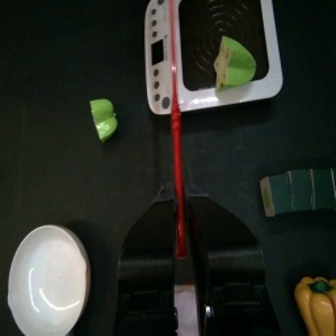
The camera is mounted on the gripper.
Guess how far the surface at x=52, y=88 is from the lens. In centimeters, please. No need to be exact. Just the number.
34

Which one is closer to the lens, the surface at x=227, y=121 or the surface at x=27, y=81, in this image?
surface at x=227, y=121

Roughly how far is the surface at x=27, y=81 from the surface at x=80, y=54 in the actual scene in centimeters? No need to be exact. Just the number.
11

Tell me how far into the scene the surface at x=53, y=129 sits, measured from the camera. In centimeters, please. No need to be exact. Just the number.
33

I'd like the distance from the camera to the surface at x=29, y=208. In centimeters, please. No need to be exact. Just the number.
32

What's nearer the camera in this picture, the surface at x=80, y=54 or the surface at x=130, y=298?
surface at x=130, y=298

